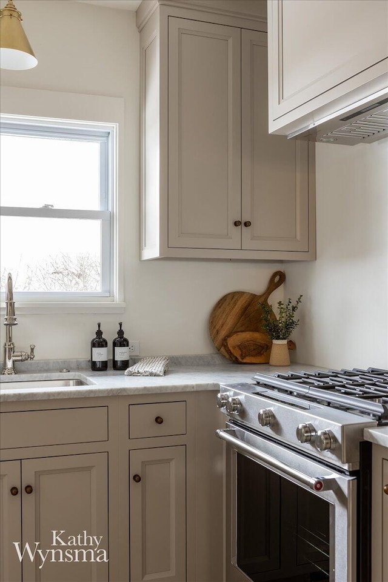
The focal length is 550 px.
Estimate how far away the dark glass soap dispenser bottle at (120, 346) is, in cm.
249.8
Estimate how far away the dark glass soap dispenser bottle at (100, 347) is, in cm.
249.2
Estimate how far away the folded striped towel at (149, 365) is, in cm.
231.6
